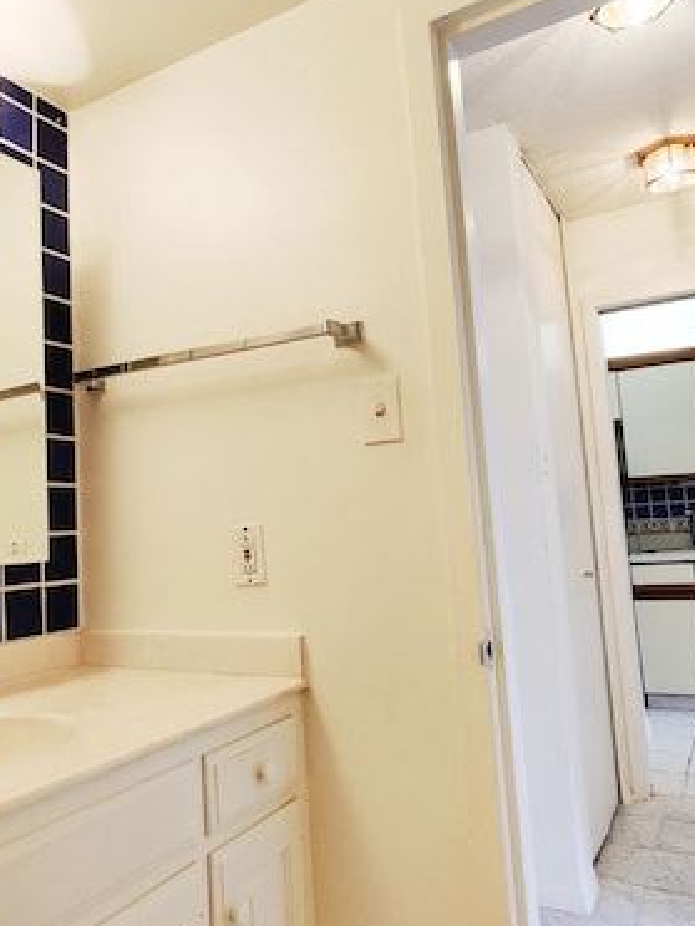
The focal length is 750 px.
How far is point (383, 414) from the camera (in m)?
1.38
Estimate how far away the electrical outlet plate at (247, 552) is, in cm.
151.3
